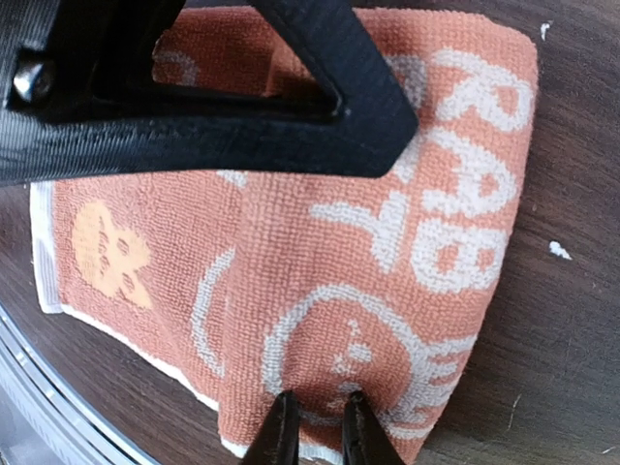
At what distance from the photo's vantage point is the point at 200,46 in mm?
82

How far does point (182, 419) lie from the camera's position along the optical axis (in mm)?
129

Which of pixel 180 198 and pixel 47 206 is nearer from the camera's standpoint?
pixel 180 198

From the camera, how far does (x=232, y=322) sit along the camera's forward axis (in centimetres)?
8.1

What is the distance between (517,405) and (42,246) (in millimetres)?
204

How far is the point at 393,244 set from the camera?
0.232 feet

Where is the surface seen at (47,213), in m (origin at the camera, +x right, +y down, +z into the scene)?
(-0.119, -0.008, 0.112)

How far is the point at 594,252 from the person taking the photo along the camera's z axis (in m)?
0.074

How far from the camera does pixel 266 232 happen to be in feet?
0.245

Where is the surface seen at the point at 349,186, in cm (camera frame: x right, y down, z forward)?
(0.8, -1.0, 7.2)

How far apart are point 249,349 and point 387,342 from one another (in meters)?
0.035

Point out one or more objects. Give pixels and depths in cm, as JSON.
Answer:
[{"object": "cloth", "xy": [321, 291], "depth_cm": 7.7}]

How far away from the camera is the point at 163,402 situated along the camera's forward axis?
13.2 centimetres

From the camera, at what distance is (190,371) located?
0.099 metres

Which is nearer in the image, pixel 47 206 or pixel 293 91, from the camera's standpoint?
pixel 293 91

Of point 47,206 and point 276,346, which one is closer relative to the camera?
point 276,346

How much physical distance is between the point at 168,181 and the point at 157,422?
0.420 ft

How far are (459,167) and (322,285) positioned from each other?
41 millimetres
